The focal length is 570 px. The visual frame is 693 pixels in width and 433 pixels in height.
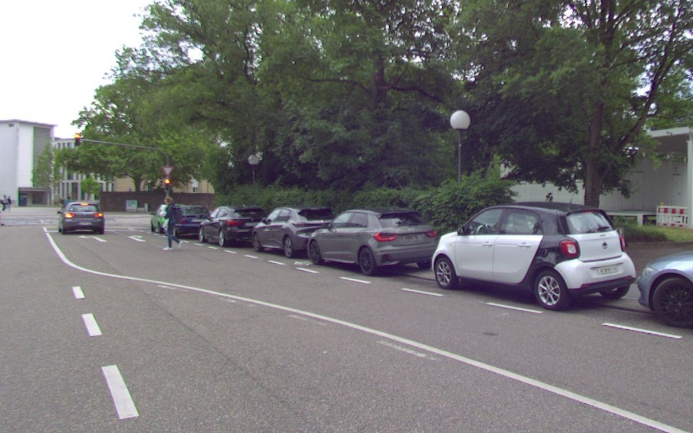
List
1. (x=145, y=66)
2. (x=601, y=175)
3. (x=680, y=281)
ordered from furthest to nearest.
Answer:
(x=145, y=66)
(x=601, y=175)
(x=680, y=281)

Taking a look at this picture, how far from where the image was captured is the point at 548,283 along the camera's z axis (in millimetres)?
8262

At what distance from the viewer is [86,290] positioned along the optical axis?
10.5 meters

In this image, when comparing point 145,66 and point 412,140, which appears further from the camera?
point 145,66

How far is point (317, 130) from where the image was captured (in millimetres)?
18708

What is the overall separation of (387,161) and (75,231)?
1558 centimetres

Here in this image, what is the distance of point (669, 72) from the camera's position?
49.3 feet

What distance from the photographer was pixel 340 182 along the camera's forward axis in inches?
897

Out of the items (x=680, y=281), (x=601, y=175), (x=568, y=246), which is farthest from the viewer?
(x=601, y=175)

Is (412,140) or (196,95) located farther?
(196,95)

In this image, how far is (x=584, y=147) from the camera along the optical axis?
15.6 m

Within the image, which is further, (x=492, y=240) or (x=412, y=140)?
(x=412, y=140)

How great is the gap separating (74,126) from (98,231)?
164ft

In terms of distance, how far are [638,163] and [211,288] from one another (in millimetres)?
14747

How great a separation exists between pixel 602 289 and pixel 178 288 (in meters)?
7.10

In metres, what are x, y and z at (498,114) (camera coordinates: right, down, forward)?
(4.63, -3.03, 16.95)

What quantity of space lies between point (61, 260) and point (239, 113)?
57.9ft

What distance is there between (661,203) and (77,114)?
66316mm

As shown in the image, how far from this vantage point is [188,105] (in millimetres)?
29852

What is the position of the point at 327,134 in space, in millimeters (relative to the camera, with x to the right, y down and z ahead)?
(-651, -2765, 19865)

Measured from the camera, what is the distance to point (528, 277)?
852cm

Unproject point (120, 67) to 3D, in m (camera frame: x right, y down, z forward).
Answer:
(-11.57, -7.49, 30.62)

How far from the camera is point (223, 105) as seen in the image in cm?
3079
